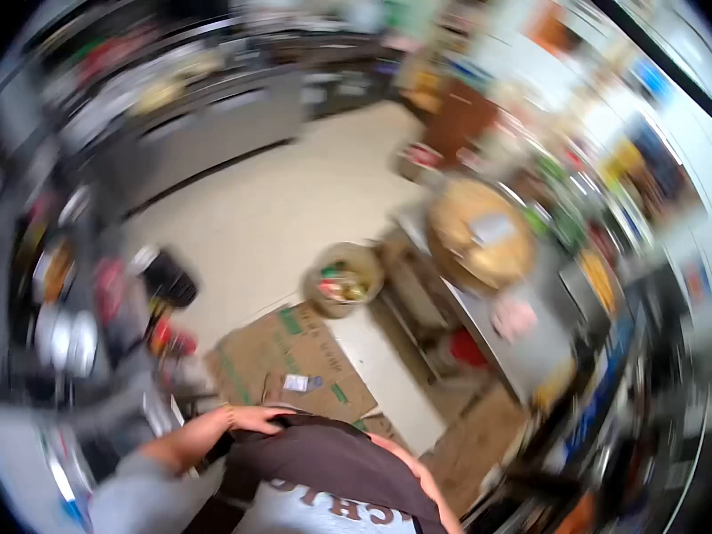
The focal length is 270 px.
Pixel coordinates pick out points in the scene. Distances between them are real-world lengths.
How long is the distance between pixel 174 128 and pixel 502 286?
166.6cm

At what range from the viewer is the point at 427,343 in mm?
1222

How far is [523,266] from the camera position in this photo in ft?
2.465

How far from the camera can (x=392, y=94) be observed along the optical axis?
1.910 metres

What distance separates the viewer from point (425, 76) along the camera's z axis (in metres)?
1.663

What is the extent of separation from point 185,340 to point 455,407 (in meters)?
1.474

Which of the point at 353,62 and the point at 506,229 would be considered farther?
the point at 353,62

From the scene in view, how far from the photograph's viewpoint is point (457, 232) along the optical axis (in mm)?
739

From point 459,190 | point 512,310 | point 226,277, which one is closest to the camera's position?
point 512,310

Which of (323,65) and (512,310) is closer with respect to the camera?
(512,310)

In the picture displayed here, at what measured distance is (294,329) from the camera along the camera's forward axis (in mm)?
1393

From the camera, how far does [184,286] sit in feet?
3.953

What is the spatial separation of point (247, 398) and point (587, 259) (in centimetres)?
171.8

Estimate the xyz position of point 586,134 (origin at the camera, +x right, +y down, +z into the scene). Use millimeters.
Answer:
(1427, -838, 1082)

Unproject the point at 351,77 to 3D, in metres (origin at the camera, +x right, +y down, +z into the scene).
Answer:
(-0.042, -1.426, 1.693)

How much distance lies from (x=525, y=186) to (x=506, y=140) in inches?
16.89

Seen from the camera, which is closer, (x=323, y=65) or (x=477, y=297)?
(x=477, y=297)

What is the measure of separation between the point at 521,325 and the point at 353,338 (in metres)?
0.866

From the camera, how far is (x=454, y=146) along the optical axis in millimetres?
1628

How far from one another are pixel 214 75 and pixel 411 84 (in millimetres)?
1460

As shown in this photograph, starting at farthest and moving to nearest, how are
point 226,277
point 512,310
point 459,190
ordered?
point 226,277
point 459,190
point 512,310

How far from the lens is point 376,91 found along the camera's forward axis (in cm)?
185.7

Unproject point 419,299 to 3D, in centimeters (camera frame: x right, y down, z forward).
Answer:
(27.0, 14.0, 113.4)
